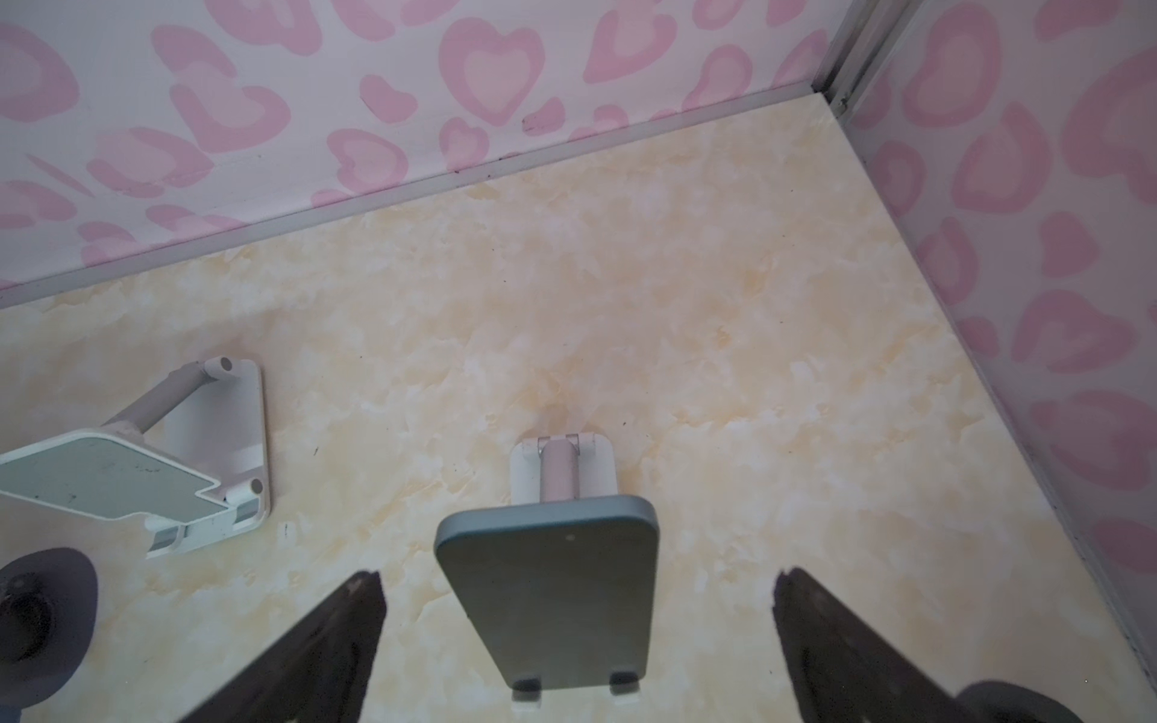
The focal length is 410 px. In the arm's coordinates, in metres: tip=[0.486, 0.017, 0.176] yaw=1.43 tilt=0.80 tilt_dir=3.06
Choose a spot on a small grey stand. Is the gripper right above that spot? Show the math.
Small grey stand: at (548, 563)
Going straight down, the gripper lands at: (579, 571)
Offset right in the image ≈ -0.009 m
Offset up in the image ≈ 0.002 m
Image right, in the arm's axes = (cos(yaw), sin(yaw)) = (cos(1.43), sin(1.43)) = (0.140, 0.990)
Image up, in the arm's axes = (-sin(yaw), cos(yaw)) = (-0.990, 0.140)
Move = offset right × image right + offset up × image up = -0.009 × (0.140, 0.990) + 0.002 × (-0.990, 0.140) = (-0.003, -0.009) m
Target = tip + move = (0.486, 0.017) + (-0.003, -0.009) = (0.483, 0.008) m
Length of the move = √((-0.003)² + (-0.009)²) = 0.009 m
Lined up (within 0.02 m)? 0.009 < 0.02, so yes
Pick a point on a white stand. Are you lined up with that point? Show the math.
White stand: at (94, 473)
Going straight down, the gripper lands at: (579, 571)
Offset right in the image ≈ -0.236 m
Offset up in the image ≈ 0.036 m
Image right, in the arm's axes = (cos(yaw), sin(yaw)) = (cos(1.43), sin(1.43)) = (0.140, 0.990)
Image up, in the arm's axes = (-sin(yaw), cos(yaw)) = (-0.990, 0.140)
Move = offset right × image right + offset up × image up = -0.236 × (0.140, 0.990) + 0.036 × (-0.990, 0.140) = (-0.069, -0.229) m
Target = tip + move = (0.486, 0.017) + (-0.069, -0.229) = (0.417, -0.212) m
Length of the move = √((-0.069)² + (-0.229)²) = 0.239 m
Lined up (within 0.02 m)? 0.239 ≥ 0.02, so no
